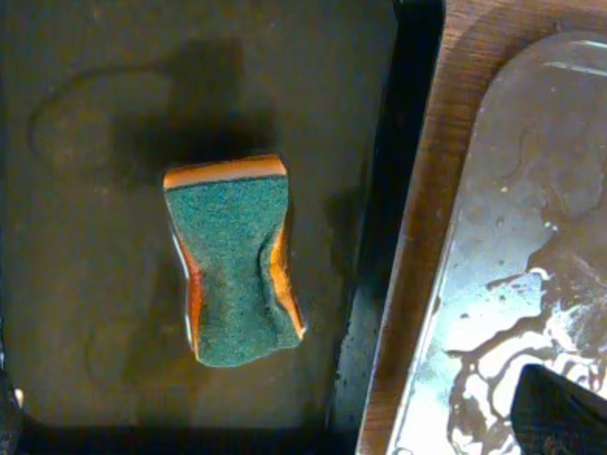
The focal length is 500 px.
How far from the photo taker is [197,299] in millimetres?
231

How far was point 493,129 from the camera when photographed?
266 millimetres

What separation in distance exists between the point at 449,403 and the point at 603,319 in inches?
4.22

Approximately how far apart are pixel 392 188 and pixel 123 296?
14.5 centimetres

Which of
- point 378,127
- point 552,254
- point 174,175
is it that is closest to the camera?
point 174,175

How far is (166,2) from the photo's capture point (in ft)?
0.71

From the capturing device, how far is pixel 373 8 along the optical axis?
0.24m

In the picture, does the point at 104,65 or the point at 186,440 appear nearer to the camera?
the point at 104,65

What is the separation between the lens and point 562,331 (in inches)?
12.43

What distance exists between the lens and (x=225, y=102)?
234 mm

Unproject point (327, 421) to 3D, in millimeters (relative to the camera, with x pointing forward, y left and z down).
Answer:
(296, -13, 113)

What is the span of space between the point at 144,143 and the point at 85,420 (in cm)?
15.7

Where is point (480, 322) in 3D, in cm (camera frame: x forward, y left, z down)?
(30.1, -10.3, 5.5)

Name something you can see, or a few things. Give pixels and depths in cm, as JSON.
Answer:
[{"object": "brown tray", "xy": [578, 217], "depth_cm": 29.4}, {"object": "sponge", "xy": [234, 262], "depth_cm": 22.7}]

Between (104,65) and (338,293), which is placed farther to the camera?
(338,293)

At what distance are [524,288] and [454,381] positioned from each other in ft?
0.23

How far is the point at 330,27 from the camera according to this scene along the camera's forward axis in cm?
23.4

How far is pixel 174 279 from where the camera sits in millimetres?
256
